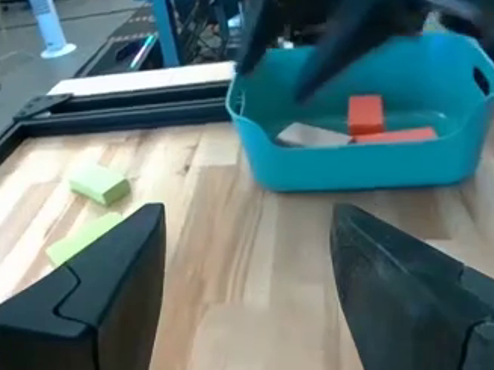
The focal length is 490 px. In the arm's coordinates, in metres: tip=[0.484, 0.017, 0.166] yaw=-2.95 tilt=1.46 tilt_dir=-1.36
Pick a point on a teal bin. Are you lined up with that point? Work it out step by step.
Teal bin: at (435, 77)
Where the gripper would land if lowered straight down: below the image
Offset right in the image ≈ 0.180 m
Offset up in the image ≈ 0.338 m
Image right, in the arm's axes = (cos(yaw), sin(yaw)) = (cos(-2.95), sin(-2.95)) = (-0.982, -0.190)
Image up, in the arm's axes = (-sin(yaw), cos(yaw)) = (0.190, -0.982)
Move = offset right · image right + offset up · image up = 0.180 · (-0.982, -0.190) + 0.338 · (0.190, -0.982) = (-0.113, -0.366) m
New position = tip + move = (0.484, 0.017) + (-0.113, -0.366) = (0.371, -0.349) m
Length of the move = √((-0.113)² + (-0.366)²) = 0.383 m
Lined up (within 0.02 m)? 0.383 ≥ 0.02, so no
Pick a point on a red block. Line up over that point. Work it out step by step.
Red block: at (364, 117)
Where the gripper would land if lowered straight down: below the image
Offset right in the image ≈ 0.106 m
Offset up in the image ≈ 0.310 m
Image right, in the arm's axes = (cos(yaw), sin(yaw)) = (cos(-2.95), sin(-2.95)) = (-0.982, -0.190)
Image up, in the arm's axes = (-sin(yaw), cos(yaw)) = (0.190, -0.982)
Move = offset right · image right + offset up · image up = 0.106 · (-0.982, -0.190) + 0.310 · (0.190, -0.982) = (-0.045, -0.325) m
New position = tip + move = (0.484, 0.017) + (-0.045, -0.325) = (0.439, -0.308) m
Length of the move = √((-0.045)² + (-0.325)²) = 0.328 m
Lined up before the move (within 0.02 m)? 0.328 ≥ 0.02, so no
